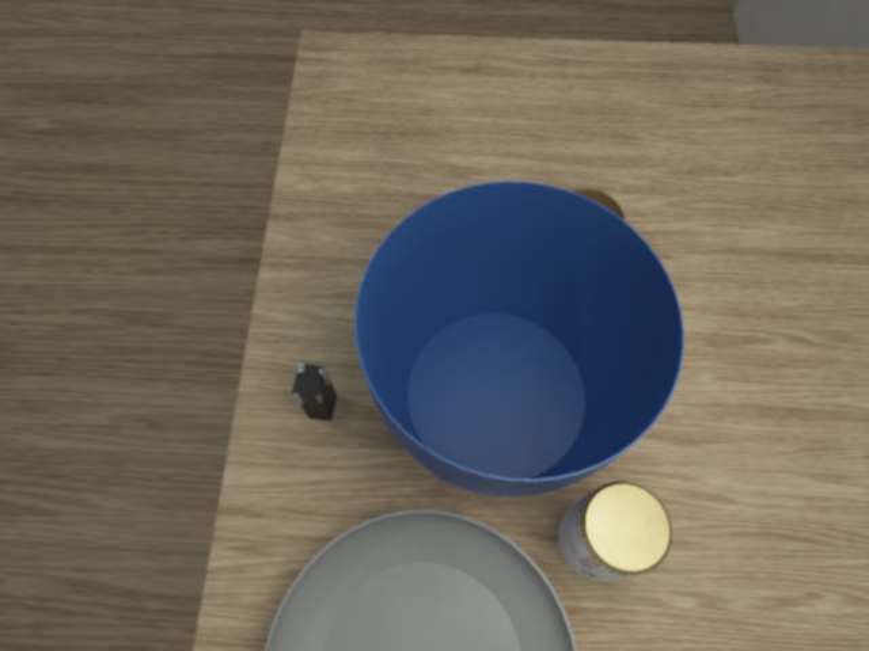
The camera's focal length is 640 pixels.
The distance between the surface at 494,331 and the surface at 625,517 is 249 millimetres.
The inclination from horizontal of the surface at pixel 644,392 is 85°.
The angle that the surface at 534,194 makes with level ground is 90°.
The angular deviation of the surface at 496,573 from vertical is 66°.
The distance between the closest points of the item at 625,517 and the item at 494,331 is 12 millimetres.
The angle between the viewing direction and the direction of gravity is 24°.
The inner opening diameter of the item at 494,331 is 248 millimetres.
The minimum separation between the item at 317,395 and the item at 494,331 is 48 millimetres.
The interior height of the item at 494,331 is 194 millimetres.
